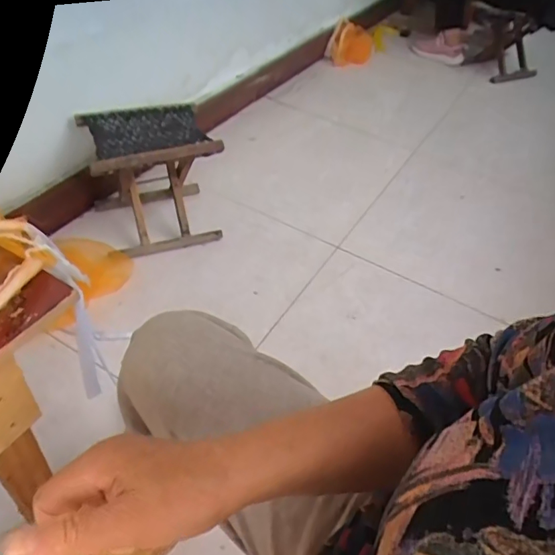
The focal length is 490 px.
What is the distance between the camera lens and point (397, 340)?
1.133 meters

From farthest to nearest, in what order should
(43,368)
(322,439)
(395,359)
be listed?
(395,359) > (43,368) > (322,439)

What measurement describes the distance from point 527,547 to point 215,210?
1.274 metres

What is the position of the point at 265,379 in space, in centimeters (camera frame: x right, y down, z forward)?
(-1.0, 9.0, 43.1)

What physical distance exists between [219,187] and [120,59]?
2.055 feet

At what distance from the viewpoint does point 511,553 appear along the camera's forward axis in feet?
0.537

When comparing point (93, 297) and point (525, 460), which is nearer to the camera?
point (525, 460)

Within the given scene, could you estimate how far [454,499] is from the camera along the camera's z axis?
0.195 metres

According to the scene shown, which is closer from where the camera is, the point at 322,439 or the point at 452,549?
the point at 452,549

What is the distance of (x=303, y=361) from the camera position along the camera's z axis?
3.627ft

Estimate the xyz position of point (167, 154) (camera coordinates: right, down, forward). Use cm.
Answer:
(-23.4, -26.3, 104.8)

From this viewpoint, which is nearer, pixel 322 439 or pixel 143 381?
pixel 322 439

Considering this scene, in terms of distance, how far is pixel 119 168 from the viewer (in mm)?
1023

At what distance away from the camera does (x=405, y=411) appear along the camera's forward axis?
30.9cm

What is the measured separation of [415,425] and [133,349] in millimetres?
268

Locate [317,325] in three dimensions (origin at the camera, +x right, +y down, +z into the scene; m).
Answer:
(0.092, 0.111, 1.136)

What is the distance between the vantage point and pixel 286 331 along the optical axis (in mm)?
1116

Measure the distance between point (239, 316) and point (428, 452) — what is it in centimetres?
94.1

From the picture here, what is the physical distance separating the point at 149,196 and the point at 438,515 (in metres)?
1.282

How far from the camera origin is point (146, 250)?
1223 mm

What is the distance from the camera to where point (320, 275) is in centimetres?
121.8

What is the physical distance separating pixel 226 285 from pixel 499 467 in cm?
103.2

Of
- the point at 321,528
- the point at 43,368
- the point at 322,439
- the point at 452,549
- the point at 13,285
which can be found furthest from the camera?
the point at 43,368
